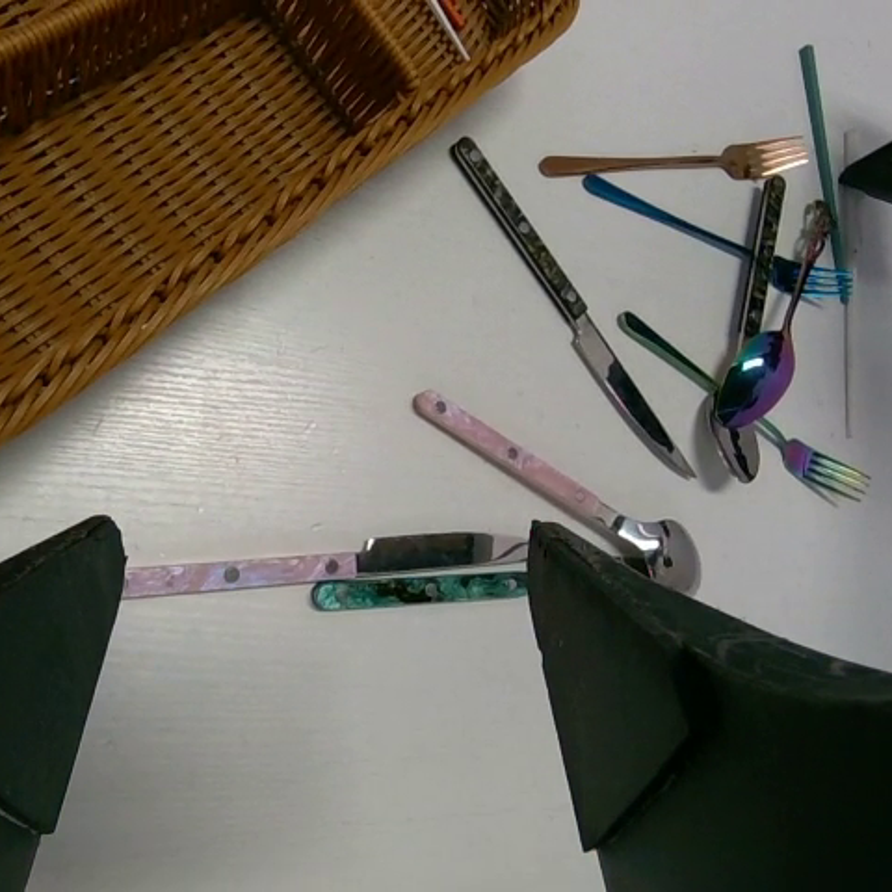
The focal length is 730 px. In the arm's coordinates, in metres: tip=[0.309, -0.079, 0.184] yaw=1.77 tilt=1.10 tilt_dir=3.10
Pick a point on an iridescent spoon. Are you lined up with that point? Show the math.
Iridescent spoon: pixel (757, 381)
Spot straight below the gripper: (160, 553)
Error right in the picture ≈ 0.344 m
Error up in the picture ≈ 0.106 m
Picture right, in the arm's axes = (cos(yaw), sin(yaw)) = (cos(1.77), sin(1.77)) = (-0.198, 0.980)
Picture up, in the arm's axes = (-sin(yaw), cos(yaw)) = (-0.980, -0.198)
Move = error right * picture right + error up * picture up = 0.344 * (-0.198, 0.980) + 0.106 * (-0.980, -0.198) = (-0.172, 0.316) m
New position = tip + move = (0.309, -0.079) + (-0.172, 0.316) = (0.137, 0.237) m
Distance to move = sqrt((-0.172)^2 + 0.316^2) = 0.360 m
Lined up (within 0.02 m)? 0.360 >= 0.02, so no
